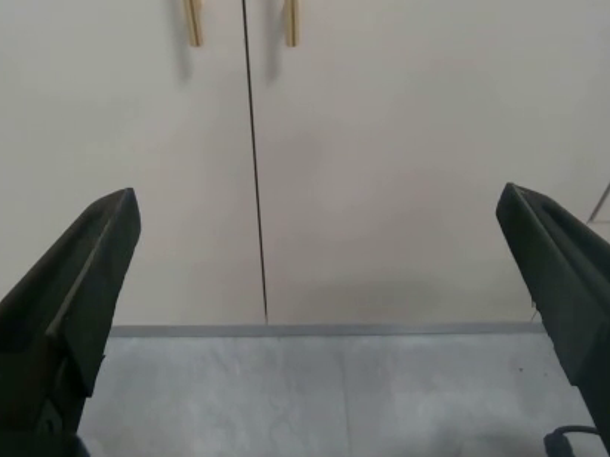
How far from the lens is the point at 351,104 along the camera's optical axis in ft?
1.543

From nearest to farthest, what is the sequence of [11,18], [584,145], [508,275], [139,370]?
1. [11,18]
2. [584,145]
3. [508,275]
4. [139,370]

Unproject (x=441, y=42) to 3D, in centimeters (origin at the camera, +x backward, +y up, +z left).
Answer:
(-43.0, 16.4, -12.0)

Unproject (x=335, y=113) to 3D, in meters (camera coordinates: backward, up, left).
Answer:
(-0.476, 0.113, -0.029)

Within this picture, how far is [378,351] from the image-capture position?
83.0 centimetres

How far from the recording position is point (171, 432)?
2.402 ft

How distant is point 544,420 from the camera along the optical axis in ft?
2.503

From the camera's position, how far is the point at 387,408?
0.766 meters

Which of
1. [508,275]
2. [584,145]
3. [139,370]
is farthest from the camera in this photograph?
[139,370]

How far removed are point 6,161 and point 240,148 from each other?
25.6cm

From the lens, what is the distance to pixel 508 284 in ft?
2.226

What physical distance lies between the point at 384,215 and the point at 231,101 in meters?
0.225

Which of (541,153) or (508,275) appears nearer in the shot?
(541,153)

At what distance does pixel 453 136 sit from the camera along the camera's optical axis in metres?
0.501

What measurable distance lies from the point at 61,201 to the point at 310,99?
1.031ft

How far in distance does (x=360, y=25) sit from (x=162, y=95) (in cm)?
19.4

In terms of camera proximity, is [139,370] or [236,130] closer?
[236,130]

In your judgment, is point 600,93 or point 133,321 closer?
point 600,93

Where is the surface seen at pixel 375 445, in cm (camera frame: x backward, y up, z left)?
(-73.0, -32.4, -10.4)

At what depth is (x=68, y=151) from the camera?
1.647ft

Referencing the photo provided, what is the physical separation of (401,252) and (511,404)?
1.170 ft

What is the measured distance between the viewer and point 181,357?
81.4cm

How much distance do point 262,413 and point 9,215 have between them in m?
0.459
